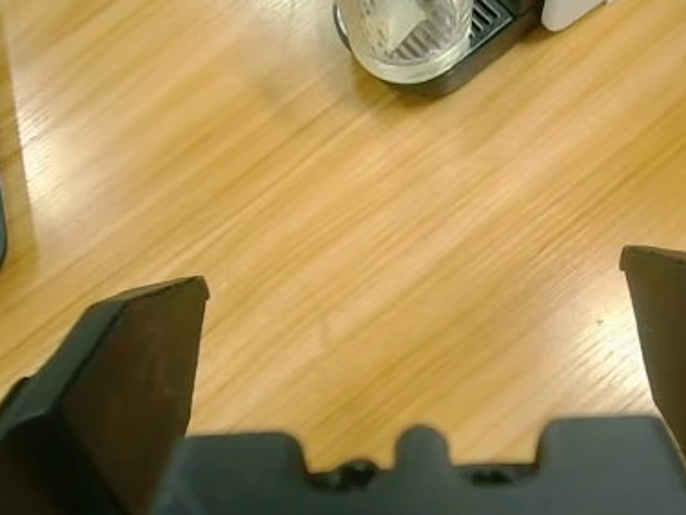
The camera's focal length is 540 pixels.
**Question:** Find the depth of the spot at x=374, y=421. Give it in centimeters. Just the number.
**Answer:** 26.2

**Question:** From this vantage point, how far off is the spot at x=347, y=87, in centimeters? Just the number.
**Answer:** 32.7

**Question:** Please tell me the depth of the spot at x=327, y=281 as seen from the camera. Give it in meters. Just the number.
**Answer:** 0.291

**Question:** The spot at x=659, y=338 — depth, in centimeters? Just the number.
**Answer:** 9.8

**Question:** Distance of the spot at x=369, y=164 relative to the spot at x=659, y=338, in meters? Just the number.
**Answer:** 0.227

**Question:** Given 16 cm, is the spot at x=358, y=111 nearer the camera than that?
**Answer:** no

